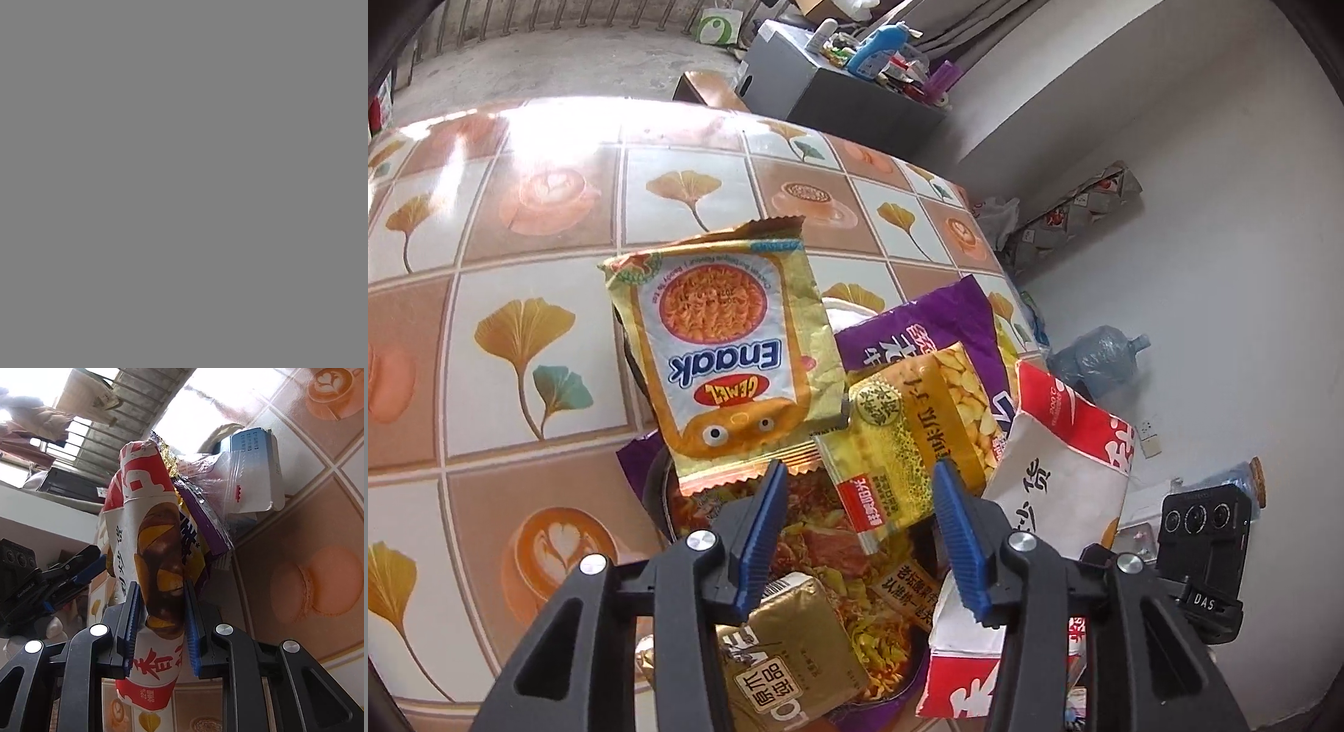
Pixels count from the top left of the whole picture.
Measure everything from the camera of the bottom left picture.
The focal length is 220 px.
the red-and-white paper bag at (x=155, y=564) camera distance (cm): 10
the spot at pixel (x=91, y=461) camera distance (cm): 242
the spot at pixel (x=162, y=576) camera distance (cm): 10
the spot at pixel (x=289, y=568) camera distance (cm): 14
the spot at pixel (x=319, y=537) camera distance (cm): 12
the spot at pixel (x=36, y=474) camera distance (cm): 208
